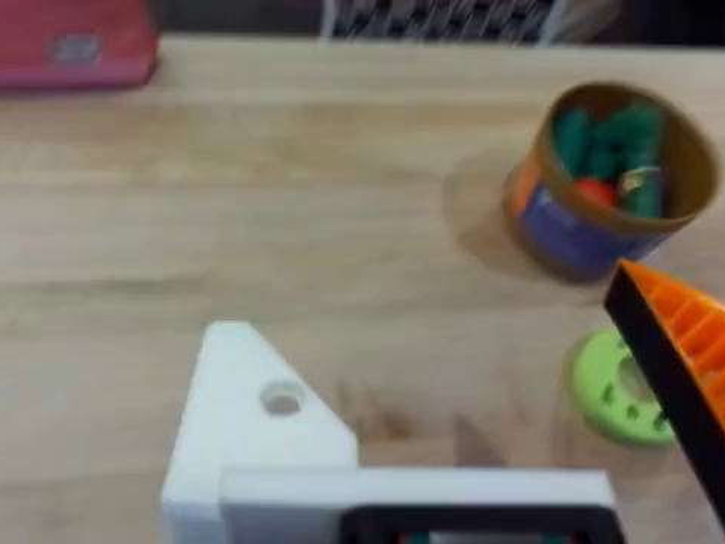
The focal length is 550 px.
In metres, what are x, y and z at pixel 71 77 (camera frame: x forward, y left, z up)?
(0.511, 0.272, 0.181)

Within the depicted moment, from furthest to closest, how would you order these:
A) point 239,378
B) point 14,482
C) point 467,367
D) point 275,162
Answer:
point 275,162
point 467,367
point 14,482
point 239,378

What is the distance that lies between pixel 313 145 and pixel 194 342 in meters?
0.25

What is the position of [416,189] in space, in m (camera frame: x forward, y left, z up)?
(0.546, -0.053, 0.081)

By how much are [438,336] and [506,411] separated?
78 millimetres

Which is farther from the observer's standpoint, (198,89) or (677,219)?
(198,89)

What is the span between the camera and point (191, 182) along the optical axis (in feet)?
1.68

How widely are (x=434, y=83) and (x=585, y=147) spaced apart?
0.22 meters

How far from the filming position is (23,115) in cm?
52.9

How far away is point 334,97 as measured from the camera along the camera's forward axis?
61.0 centimetres

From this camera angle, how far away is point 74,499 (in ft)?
1.10

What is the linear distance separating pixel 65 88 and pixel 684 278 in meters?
0.63

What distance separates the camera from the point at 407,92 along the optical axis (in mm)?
634

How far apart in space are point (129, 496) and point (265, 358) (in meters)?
0.26

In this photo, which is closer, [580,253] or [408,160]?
[580,253]

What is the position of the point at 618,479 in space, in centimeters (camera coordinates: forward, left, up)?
(39.9, -18.5, -15.0)

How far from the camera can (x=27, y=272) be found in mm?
430

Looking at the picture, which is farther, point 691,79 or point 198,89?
point 691,79

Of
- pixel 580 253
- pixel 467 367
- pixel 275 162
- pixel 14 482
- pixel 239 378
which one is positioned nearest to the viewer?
pixel 239 378

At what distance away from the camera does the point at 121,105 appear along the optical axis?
21.86 inches

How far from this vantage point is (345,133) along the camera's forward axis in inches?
22.80

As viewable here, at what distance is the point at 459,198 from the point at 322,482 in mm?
470

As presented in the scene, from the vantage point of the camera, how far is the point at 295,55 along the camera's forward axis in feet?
2.12
